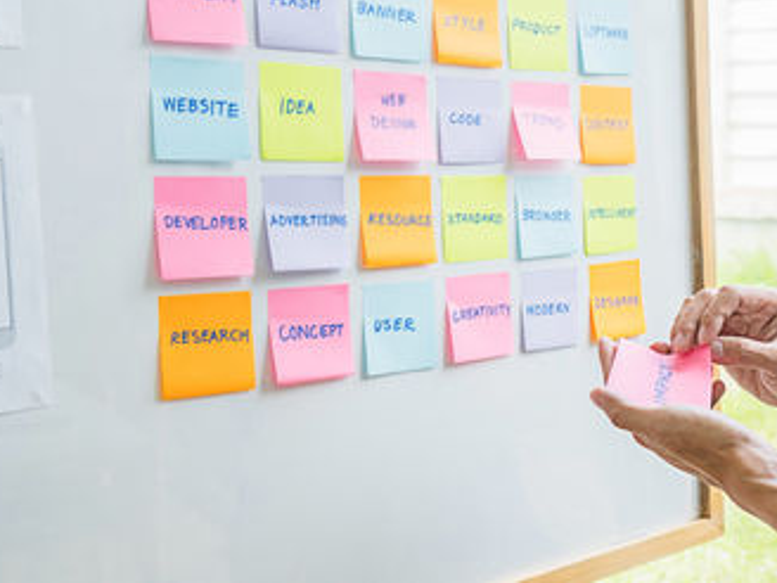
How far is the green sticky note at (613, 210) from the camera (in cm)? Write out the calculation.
Edges: (609, 175), (609, 254)
Real span ≈ 9.0 cm
Apparent span = 254 - 175 = 79 px
Focal length ≈ 890 px
Distance from the camera = focal length * real span / apparent span = 890 * 9.0 / 79 = 101.4 cm
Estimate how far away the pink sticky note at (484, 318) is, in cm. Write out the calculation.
Edges: (479, 273), (479, 361)
Real span ≈ 9.0 cm
Apparent span = 361 - 273 = 88 px
Distance from the camera = focal length * real span / apparent span = 890 * 9.0 / 88 = 91.0 cm
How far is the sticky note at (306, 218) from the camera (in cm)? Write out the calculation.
Edges: (306, 175), (306, 272)
Real span ≈ 8.6 cm
Apparent span = 272 - 175 = 97 px
Distance from the camera = focal length * real span / apparent span = 890 * 8.6 / 97 = 78.9 cm
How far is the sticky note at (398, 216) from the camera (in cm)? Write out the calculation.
Edges: (397, 175), (397, 268)
Real span ≈ 8.8 cm
Apparent span = 268 - 175 = 93 px
Distance from the camera = focal length * real span / apparent span = 890 * 8.8 / 93 = 84.2 cm
